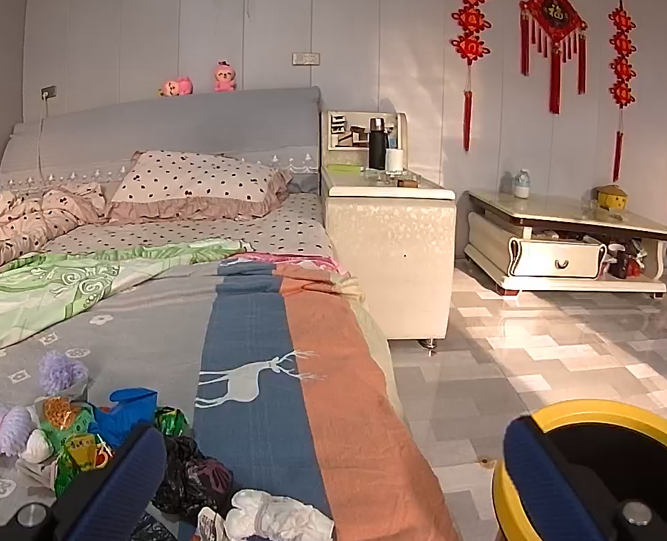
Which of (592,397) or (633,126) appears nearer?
(592,397)

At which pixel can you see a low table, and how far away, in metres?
(568, 245), 2.011 metres

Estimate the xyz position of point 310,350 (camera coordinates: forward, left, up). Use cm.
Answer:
(58.1, 3.3, -11.1)

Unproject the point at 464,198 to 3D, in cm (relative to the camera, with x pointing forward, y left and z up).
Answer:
(259.9, -83.3, 47.2)

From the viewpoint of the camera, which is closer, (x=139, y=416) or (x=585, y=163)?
(x=139, y=416)

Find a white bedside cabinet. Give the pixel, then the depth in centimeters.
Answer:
[392,245], 145.4 centimeters

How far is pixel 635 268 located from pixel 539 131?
1086 millimetres

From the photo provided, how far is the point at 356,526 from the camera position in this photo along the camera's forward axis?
0.303 metres

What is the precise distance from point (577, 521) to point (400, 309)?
1477 mm

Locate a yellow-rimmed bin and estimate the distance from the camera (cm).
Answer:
(619, 458), 37.9 cm

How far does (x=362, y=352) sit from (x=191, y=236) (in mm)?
1104

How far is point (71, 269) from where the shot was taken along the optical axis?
0.914 metres

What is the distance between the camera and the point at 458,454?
3.434ft

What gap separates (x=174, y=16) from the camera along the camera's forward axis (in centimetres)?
212.2

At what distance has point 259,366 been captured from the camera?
21.16 inches

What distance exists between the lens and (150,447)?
92 millimetres

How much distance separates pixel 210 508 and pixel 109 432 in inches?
5.61

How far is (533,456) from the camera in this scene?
0.087 m

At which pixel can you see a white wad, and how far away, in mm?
(280, 518), 269 mm

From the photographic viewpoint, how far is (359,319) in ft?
2.304

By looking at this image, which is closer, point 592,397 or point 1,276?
point 1,276
